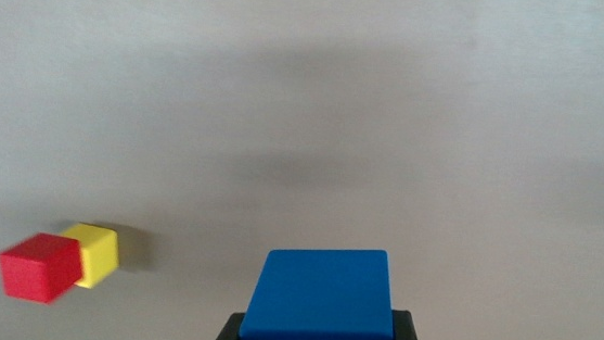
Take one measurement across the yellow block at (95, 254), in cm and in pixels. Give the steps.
Actual size ~ 6.6 cm
Endpoints: (86, 224), (102, 278)
Size in the image = sqrt((102 - 86)**2 + (278 - 224)**2) = 56 px
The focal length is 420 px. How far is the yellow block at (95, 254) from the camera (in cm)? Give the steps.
Distance = focal length * actual size / size in the image = 420 * 6.6 / 56 = 49.5 cm
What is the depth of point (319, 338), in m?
0.132
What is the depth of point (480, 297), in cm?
44.7
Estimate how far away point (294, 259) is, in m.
0.170
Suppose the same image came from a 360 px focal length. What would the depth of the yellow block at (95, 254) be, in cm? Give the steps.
Distance = focal length * actual size / size in the image = 360 * 6.6 / 56 = 42.4 cm
